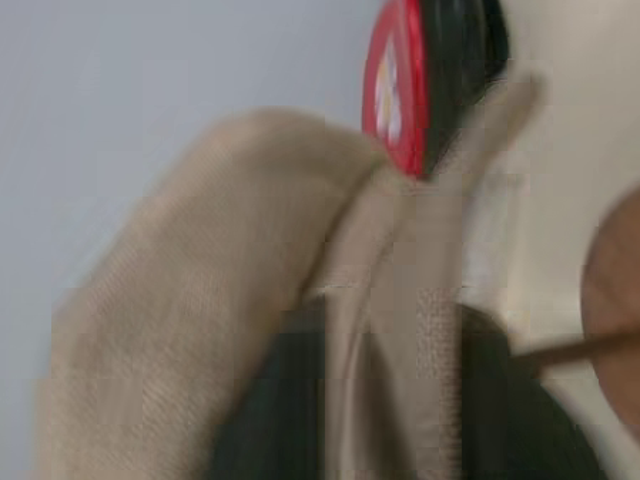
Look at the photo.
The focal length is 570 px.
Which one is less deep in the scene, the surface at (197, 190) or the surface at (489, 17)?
The surface at (197, 190).
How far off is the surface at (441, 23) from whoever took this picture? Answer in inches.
Approx. 18.0 inches.
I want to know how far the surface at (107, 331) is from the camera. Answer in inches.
Approx. 3.6 inches.
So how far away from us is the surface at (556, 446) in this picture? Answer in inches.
Approx. 2.3 inches.
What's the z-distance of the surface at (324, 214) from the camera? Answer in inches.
Approx. 5.3 inches.
